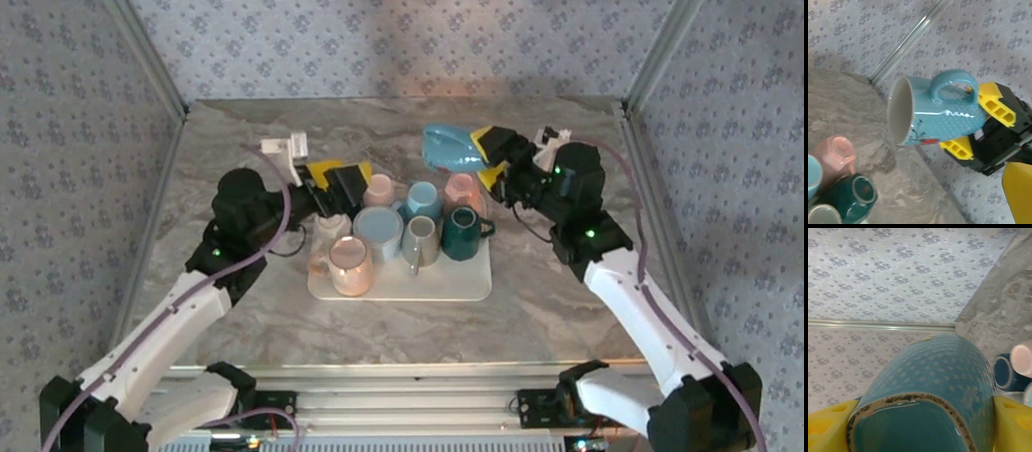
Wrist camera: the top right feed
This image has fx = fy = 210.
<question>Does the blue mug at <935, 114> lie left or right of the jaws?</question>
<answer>right</answer>
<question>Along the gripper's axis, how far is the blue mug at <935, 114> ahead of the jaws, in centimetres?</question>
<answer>12.1 cm</answer>
